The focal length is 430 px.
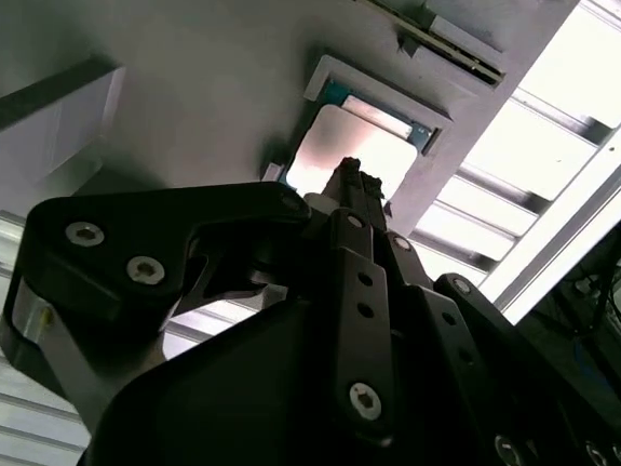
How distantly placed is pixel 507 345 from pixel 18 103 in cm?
14.6

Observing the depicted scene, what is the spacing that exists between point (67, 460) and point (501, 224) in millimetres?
361

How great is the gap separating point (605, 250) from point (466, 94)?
45.93 inches

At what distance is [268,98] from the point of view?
0.566ft

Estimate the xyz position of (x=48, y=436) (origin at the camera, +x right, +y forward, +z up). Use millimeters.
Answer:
(-195, 323, -151)

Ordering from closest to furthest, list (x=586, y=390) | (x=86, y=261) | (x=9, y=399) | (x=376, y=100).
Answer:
(x=86, y=261) < (x=376, y=100) < (x=9, y=399) < (x=586, y=390)

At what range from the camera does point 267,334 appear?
0.252ft

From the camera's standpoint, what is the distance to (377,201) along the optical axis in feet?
0.484

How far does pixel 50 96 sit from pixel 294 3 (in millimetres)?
88

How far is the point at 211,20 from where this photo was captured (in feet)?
0.515

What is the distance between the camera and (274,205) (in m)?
0.109

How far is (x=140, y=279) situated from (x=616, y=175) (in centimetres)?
20.9

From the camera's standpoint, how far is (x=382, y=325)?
0.082 metres

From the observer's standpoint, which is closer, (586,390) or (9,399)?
(9,399)

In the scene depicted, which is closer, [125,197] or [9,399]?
[125,197]

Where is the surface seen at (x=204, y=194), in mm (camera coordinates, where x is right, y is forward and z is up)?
(-25, 101, 9)

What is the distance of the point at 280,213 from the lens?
0.107 m

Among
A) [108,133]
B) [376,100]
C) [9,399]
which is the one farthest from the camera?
[9,399]

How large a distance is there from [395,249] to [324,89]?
7.1cm

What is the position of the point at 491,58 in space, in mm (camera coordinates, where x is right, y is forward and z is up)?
(60, 138, 57)

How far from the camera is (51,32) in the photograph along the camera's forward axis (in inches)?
6.38

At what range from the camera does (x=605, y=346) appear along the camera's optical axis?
0.919 meters

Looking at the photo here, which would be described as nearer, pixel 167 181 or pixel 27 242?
pixel 27 242
